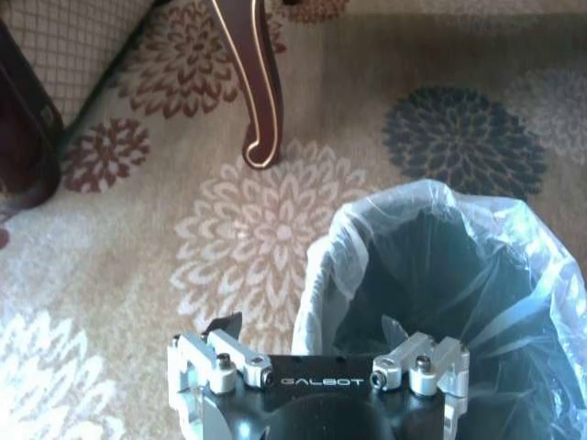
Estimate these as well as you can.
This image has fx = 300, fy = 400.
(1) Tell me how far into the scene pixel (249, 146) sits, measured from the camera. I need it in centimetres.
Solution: 68.3 cm
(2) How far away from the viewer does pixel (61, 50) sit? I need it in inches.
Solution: 27.3 in
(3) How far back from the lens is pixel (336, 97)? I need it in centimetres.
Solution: 82.2 cm
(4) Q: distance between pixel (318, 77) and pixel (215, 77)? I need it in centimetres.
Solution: 31.0 cm
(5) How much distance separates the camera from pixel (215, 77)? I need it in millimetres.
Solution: 902 mm
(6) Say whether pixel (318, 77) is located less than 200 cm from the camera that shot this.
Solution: yes
